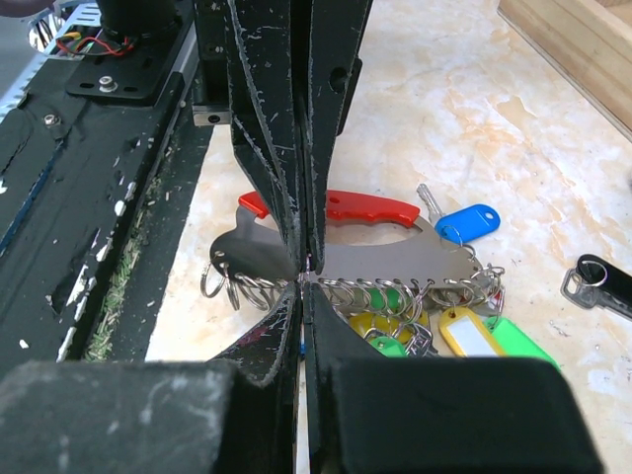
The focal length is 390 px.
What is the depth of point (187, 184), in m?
0.289
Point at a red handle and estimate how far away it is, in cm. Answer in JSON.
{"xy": [346, 206], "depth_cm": 24.7}
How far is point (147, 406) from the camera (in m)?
0.032
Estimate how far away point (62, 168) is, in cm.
26.7
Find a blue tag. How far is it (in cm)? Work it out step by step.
Location: (475, 221)
Edge pixels: (462, 209), (473, 239)
Apparent size = sqrt((473 - 462)^2 + (239 - 209)^2) = 32 px
Actual size: about 2.1 cm
Depth = focal length * actual size / apparent size = 390 * 2.1 / 32 = 25.6 cm
